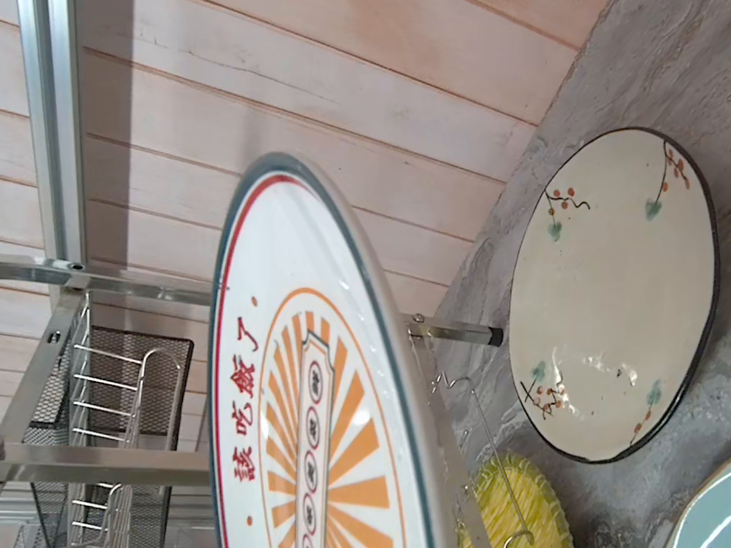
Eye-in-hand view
**Would the surface at <185, 177> be farther from the viewpoint than the surface at <61, 110>?**
Yes

**Would the surface at <98, 2> be farther from the viewpoint than the surface at <151, 148>?**
No

**Would the surface at <341, 319> be farther from the viewpoint than the surface at <517, 518>?**
No

**Range to the surface at <36, 51>, in cm? Tell me briefly.**
The surface at <36, 51> appears at a camera distance of 43.7 cm.

